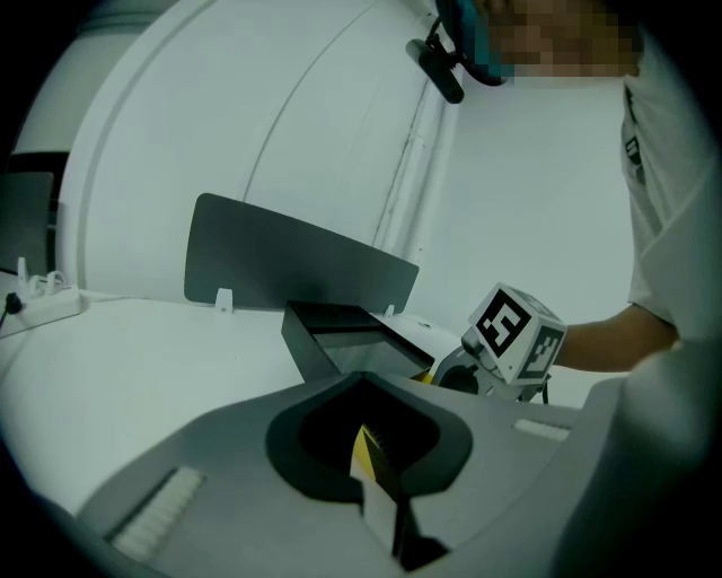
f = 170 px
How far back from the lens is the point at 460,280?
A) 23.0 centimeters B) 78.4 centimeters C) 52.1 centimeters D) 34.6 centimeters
B
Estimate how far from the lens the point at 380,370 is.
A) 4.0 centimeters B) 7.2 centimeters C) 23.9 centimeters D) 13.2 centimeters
C
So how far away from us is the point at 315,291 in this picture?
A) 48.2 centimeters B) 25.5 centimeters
A
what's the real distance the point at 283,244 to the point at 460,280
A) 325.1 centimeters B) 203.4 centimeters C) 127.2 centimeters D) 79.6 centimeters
D
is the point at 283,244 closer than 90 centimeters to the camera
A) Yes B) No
A
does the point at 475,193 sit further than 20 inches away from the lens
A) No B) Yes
B
